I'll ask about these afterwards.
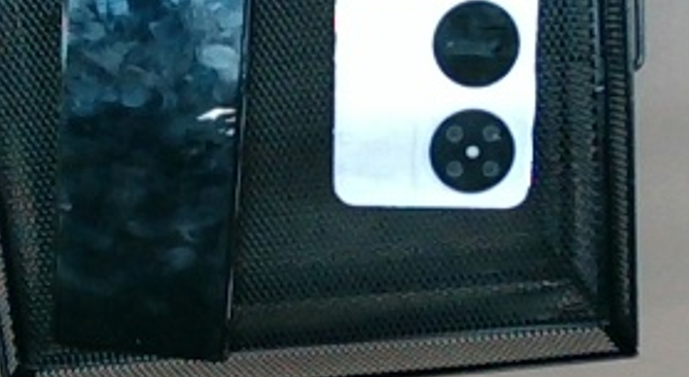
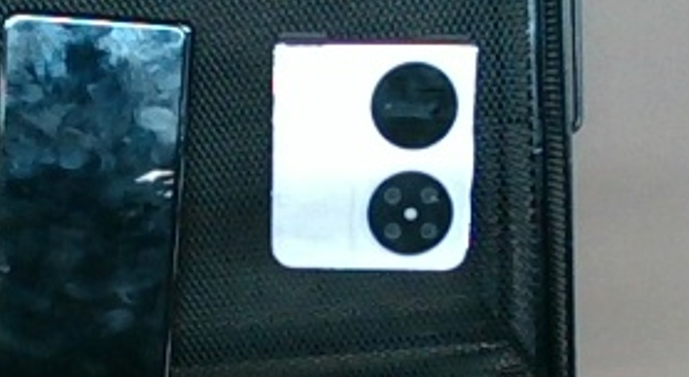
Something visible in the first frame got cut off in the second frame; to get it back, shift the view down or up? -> Down
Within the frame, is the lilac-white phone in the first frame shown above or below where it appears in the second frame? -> Above
